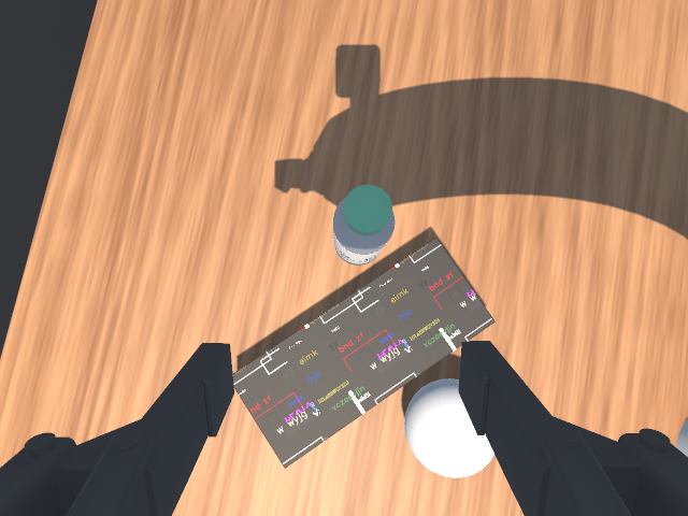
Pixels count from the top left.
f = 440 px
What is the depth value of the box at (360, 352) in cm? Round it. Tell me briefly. Close to 36 centimeters.
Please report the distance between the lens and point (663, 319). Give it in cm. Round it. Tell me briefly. Depth: 41 centimeters.
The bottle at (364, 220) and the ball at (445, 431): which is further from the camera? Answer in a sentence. The ball is deeper.
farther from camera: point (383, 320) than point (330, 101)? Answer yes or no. No
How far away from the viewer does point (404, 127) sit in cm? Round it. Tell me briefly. 42 centimeters, roughly.
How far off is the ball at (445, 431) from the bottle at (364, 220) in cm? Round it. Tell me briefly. About 17 centimeters, straight-line.
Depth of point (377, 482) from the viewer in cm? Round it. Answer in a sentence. It's 39 centimeters away.
